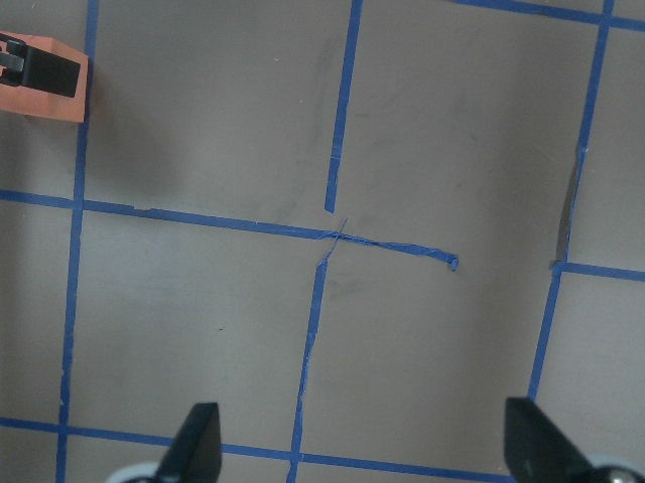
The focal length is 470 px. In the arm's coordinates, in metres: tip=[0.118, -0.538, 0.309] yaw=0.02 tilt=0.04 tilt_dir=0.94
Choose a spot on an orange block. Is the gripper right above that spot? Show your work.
Orange block: at (27, 101)
Where the gripper would land: (331, 278)
Gap right in the image: about -0.250 m
Gap up in the image: about 0.165 m
Image right, in the arm's axes = (cos(yaw), sin(yaw)) = (cos(0.02), sin(0.02)) = (1.000, 0.020)
Image up, in the arm's axes = (-sin(yaw), cos(yaw)) = (-0.020, 1.000)
Move = gap right * image right + gap up * image up = -0.250 * (1.000, 0.020) + 0.165 * (-0.020, 1.000) = (-0.253, 0.160) m
Target = tip + move = (0.118, -0.538) + (-0.253, 0.160) = (-0.135, -0.378) m
Distance to move = sqrt((-0.253)^2 + 0.160^2) = 0.299 m
Lined up (within 0.02 m)? 0.299 >= 0.02, so no
